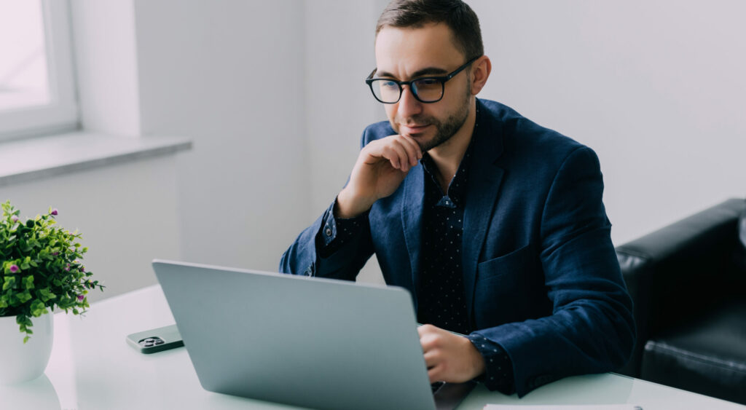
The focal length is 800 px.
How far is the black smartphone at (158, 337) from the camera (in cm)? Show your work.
Edge pixels: (128, 344), (179, 333)
Physical size parallel to the image plane: about 8.9 cm
Apparent size = sqrt((179 - 128)^2 + (344 - 333)^2) = 52 px
Depth = focal length * physical size / apparent size = 800 * 8.9 / 52 = 136.9 cm
